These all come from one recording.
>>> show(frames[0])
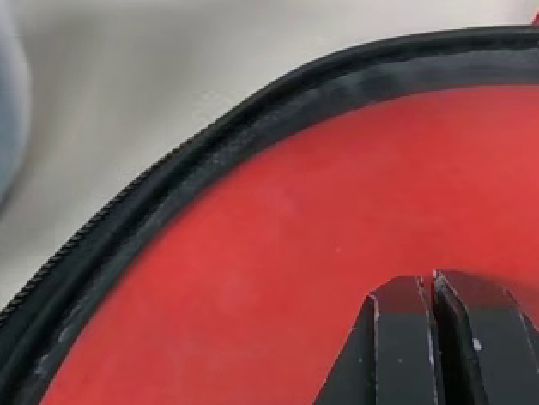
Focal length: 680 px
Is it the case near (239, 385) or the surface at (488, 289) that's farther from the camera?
the case near (239, 385)

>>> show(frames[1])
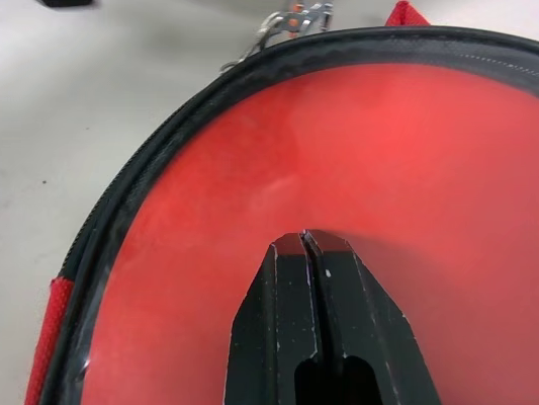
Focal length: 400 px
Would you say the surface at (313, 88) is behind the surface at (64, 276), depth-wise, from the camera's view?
yep

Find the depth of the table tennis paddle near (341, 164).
4.5 in

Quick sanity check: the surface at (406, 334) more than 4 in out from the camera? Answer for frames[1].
nope

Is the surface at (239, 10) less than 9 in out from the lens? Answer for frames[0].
yep

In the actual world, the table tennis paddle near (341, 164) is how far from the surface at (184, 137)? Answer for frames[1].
1.8 in

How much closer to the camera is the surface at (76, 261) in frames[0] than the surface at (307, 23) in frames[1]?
1.0 in

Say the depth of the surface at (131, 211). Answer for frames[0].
4.7 in

